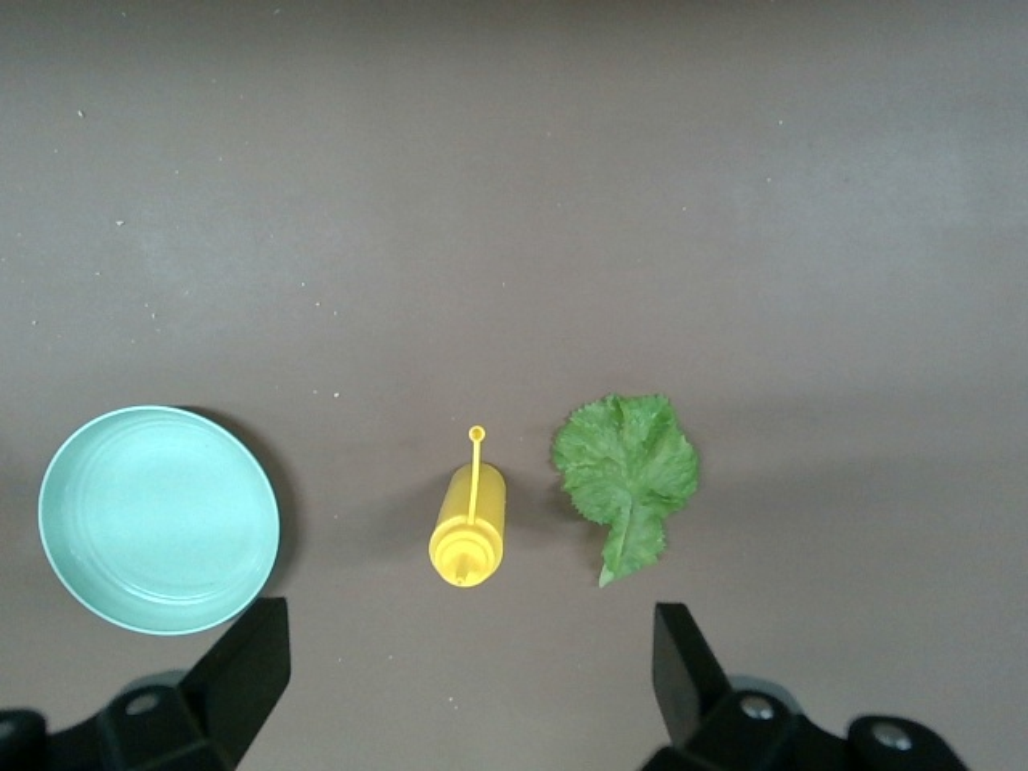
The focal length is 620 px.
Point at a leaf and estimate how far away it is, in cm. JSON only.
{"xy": [622, 453], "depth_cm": 52.7}
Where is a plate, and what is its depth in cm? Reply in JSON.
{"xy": [158, 513], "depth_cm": 53.2}
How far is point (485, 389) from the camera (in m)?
0.527
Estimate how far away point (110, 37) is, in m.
0.486
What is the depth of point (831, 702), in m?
0.569
